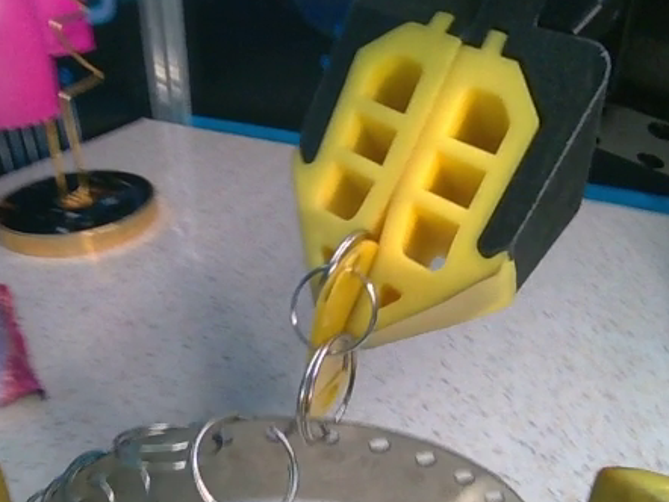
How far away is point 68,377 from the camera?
1.210ft

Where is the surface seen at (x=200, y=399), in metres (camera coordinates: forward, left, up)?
(0.356, 0.083, -0.092)

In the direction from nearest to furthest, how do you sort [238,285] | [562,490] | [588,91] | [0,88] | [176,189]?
[588,91] < [562,490] < [0,88] < [238,285] < [176,189]

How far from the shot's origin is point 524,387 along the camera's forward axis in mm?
377

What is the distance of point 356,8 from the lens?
0.401 ft

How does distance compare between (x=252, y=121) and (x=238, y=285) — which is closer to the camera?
(x=238, y=285)

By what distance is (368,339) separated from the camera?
0.12m

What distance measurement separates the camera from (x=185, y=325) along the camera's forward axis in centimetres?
42.1

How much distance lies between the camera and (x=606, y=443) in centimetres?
33.8

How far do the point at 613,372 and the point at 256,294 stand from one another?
0.841ft

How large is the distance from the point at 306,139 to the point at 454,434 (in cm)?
26.0

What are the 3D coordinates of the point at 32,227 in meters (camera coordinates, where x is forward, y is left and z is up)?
(0.507, 0.270, 0.021)

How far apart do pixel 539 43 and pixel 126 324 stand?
1.237 feet

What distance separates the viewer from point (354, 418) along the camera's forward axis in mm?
349

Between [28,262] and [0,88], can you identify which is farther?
[28,262]

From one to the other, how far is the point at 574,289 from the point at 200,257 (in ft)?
1.01

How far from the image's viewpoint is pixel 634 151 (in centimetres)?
15.0

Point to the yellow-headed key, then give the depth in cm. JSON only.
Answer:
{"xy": [333, 310], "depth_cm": 12.1}
